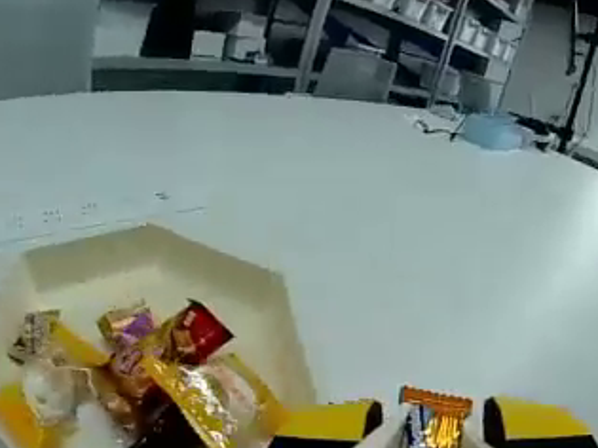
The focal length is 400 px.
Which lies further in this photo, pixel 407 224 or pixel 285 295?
pixel 407 224

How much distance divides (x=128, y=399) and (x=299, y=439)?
4.18 inches

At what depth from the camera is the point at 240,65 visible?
2.107m

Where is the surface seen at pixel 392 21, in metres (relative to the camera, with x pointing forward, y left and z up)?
(2.746, -0.622, 1.553)

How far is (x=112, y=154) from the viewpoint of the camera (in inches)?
19.44

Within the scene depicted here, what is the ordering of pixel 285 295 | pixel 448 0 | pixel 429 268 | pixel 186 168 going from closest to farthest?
pixel 285 295 → pixel 429 268 → pixel 186 168 → pixel 448 0

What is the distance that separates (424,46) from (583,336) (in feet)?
12.367

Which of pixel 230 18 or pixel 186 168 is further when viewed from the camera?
pixel 230 18

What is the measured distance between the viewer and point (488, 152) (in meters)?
0.988

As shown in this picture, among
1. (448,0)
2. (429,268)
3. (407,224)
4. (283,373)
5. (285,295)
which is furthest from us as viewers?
(448,0)

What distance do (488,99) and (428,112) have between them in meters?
1.743

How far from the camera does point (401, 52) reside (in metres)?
3.440

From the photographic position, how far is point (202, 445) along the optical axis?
0.160 meters

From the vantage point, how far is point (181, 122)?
67.8cm

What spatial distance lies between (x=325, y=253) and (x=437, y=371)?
157mm

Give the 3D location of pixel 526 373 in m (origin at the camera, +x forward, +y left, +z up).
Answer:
(0.244, -0.160, -0.112)

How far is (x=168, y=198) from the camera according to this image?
41.0cm

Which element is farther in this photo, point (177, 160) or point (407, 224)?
point (177, 160)

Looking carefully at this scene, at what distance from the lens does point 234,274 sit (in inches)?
10.61

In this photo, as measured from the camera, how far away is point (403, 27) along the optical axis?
2949 mm

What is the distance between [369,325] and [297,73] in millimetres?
2219

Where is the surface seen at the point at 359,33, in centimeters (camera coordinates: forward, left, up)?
(314.9, -43.2, 163.0)

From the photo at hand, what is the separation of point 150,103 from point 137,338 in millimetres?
692
